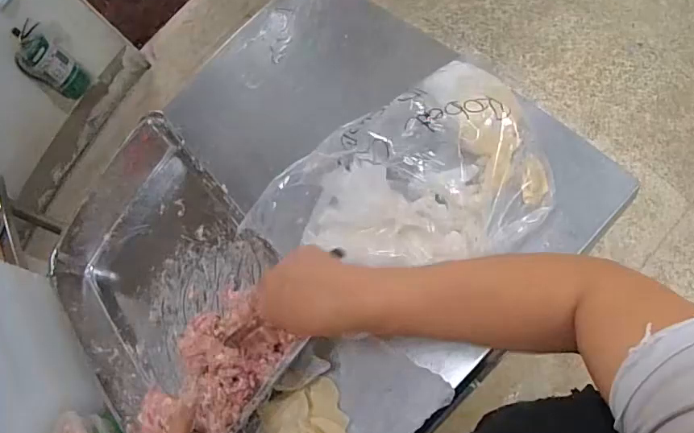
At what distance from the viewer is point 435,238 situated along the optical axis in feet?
1.71

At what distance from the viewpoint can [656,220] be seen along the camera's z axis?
48.89 inches

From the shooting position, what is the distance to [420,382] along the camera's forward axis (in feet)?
1.73

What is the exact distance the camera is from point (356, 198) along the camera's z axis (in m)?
0.55

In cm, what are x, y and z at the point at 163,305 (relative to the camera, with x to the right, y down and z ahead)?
(-27.9, 11.9, 69.7)

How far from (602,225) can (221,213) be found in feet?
1.69

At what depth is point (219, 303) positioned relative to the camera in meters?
0.66

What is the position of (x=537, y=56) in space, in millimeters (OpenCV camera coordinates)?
(627, -582, 1586)

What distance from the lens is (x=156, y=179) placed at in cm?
79.3

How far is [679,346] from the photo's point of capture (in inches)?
8.19

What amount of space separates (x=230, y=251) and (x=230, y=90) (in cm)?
29.6

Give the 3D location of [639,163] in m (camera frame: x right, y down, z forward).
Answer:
(0.865, -0.185, 1.309)

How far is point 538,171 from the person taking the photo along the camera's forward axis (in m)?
0.54

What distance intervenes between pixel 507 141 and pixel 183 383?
0.52 meters

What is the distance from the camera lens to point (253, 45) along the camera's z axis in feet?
2.77
